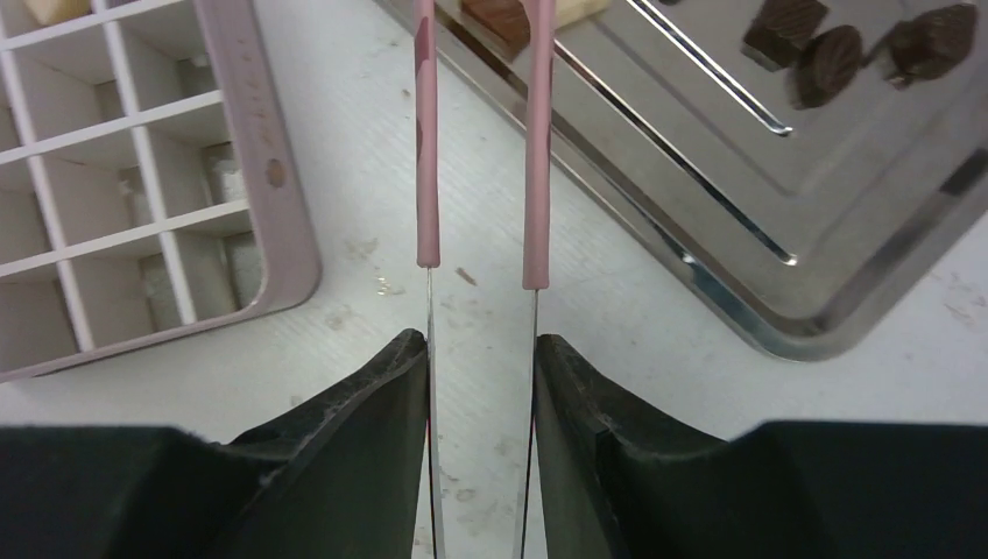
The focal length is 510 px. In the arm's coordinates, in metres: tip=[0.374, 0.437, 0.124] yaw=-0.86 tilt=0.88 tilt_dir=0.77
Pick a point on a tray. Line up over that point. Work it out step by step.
Tray: pixel (159, 243)
Where the gripper would land: (496, 316)
Offset right in the picture ≈ -0.154 m
Offset up in the picture ≈ 0.034 m
Picture right, in the arm's axes = (cos(yaw), sin(yaw)) = (cos(-0.86), sin(-0.86)) = (0.652, -0.758)
Picture up, in the arm's axes = (-sin(yaw), cos(yaw)) = (0.758, 0.652)
Move = offset right * picture right + offset up * picture up = -0.154 * (0.652, -0.758) + 0.034 * (0.758, 0.652) = (-0.075, 0.139) m
Target = tip + move = (0.374, 0.437) + (-0.075, 0.139) = (0.299, 0.576) m
Distance to move = sqrt((-0.075)^2 + 0.139^2) = 0.158 m
Lined up already (within 0.02 m)? 0.158 >= 0.02, so no
